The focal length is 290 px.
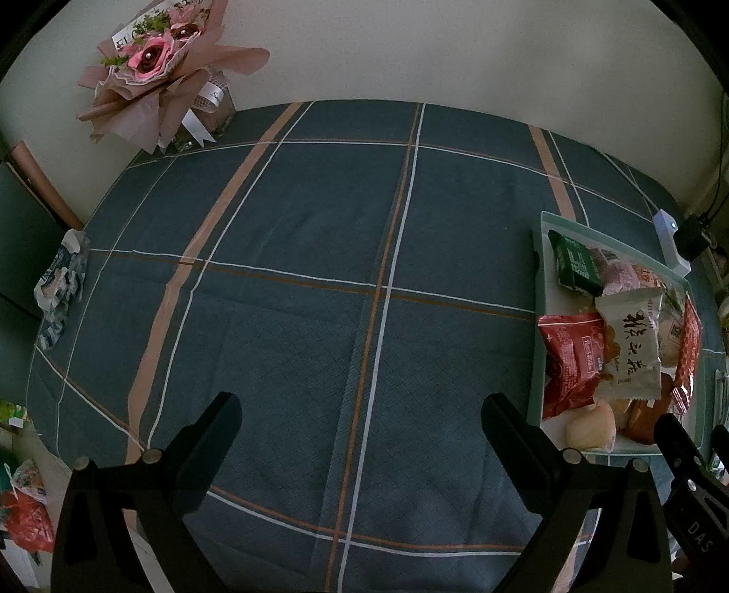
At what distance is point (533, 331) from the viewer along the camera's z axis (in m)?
0.229

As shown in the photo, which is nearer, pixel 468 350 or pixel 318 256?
pixel 468 350

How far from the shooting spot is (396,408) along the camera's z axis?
0.210 m

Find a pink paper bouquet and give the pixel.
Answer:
(165,72)

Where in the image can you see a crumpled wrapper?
[62,287]

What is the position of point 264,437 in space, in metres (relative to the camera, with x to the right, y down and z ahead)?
(-0.081, 0.115, 0.203)

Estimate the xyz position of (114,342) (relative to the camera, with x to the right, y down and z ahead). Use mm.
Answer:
(-308, 51, 250)

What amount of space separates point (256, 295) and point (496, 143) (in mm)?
394

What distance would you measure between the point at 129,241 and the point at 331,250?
1.088 ft

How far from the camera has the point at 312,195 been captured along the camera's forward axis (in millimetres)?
320

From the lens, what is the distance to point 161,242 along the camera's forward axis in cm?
31.3

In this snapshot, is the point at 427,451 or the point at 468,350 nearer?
the point at 427,451

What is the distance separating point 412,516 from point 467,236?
26.3 centimetres

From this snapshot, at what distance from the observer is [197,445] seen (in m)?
0.067

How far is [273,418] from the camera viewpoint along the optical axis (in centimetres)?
21.1

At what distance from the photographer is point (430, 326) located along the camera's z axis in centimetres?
23.9

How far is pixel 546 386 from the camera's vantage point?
18.7 cm

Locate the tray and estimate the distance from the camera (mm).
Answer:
(539, 292), 236 mm

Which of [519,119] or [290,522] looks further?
[519,119]

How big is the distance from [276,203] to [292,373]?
20.4cm
